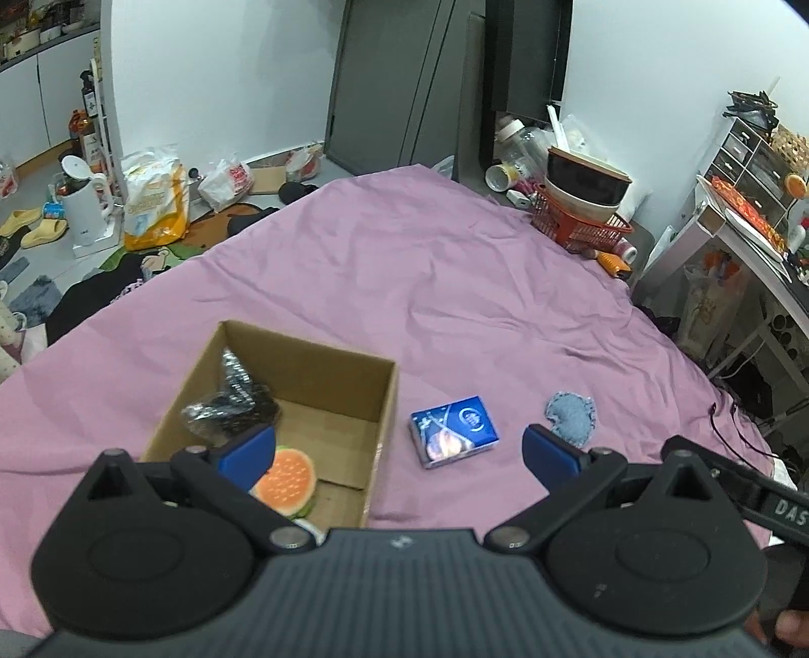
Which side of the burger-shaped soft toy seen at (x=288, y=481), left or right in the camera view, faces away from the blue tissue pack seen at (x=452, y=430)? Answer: left
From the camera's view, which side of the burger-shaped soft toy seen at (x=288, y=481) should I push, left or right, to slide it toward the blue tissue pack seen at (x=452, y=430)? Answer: left
